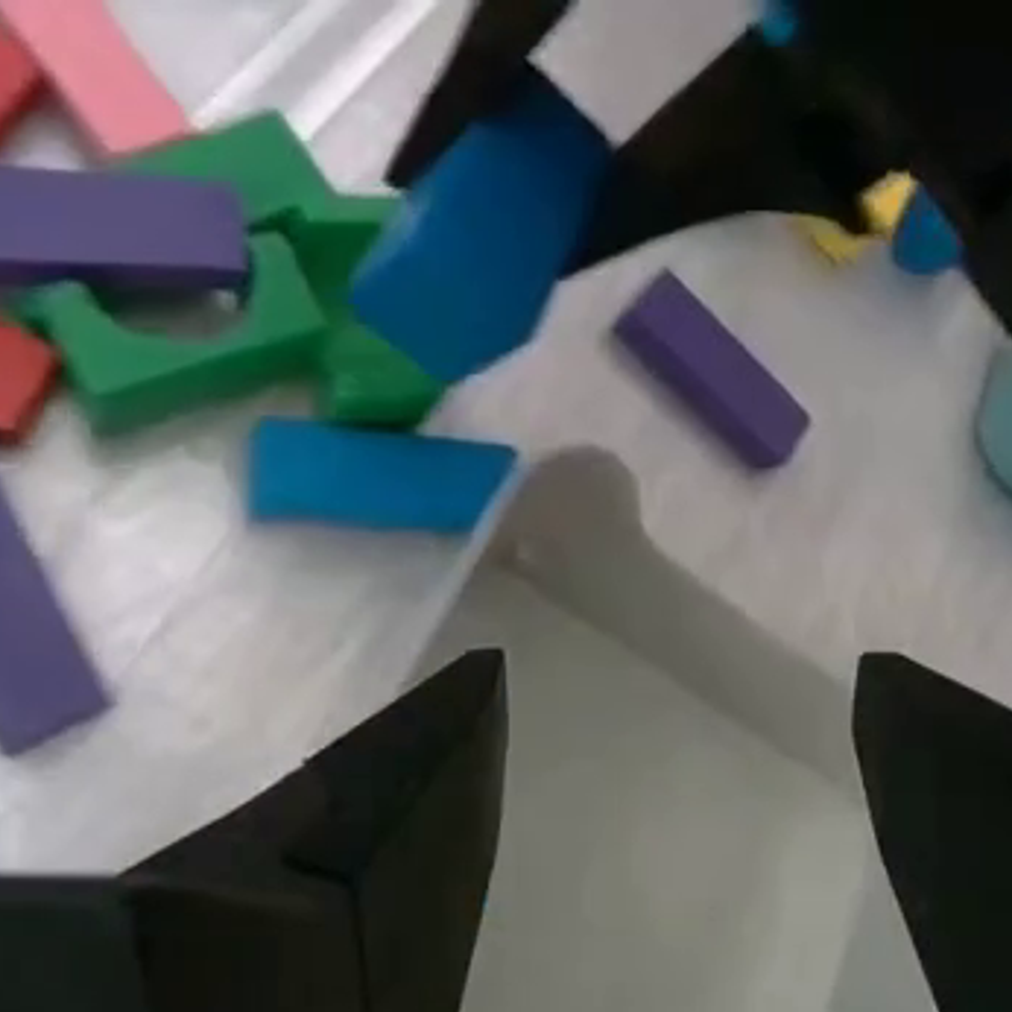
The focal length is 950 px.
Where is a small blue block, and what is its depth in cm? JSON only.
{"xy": [378, 481], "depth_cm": 25.9}
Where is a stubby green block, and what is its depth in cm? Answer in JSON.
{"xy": [144, 375], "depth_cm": 22.6}
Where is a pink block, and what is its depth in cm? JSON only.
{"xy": [127, 112], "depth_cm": 25.1}
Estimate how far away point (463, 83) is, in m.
0.18
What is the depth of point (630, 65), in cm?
35.7
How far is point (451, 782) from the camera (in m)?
0.08
